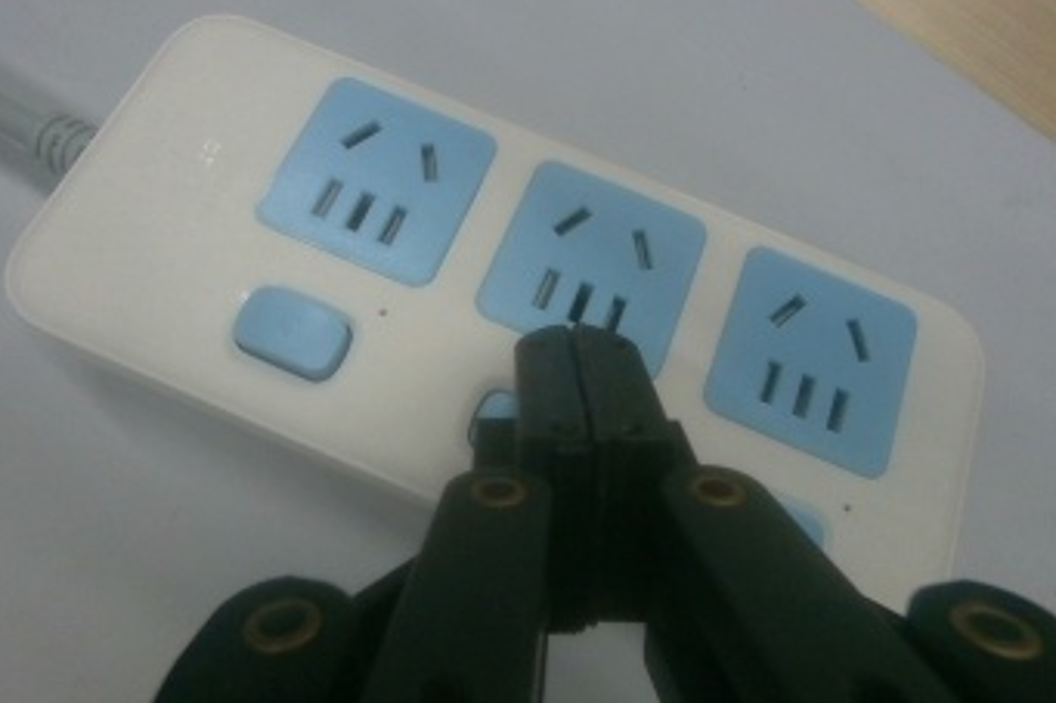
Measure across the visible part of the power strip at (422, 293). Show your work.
Actual span ~ 16.5 cm
Edge pixels: (81, 158), (959, 507)
Span in pixels = sqrt((959 - 81)**2 + (507 - 158)**2) = 945 px
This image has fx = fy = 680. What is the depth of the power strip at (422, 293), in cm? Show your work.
Depth = focal length * actual span / span in pixels = 680 * 16.5 / 945 = 11.9 cm
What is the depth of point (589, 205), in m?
0.125
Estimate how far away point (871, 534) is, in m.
0.112
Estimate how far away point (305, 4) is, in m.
0.168
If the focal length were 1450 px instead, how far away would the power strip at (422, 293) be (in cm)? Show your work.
Depth = focal length * actual span / span in pixels = 1450 * 16.5 / 945 = 25.3 cm
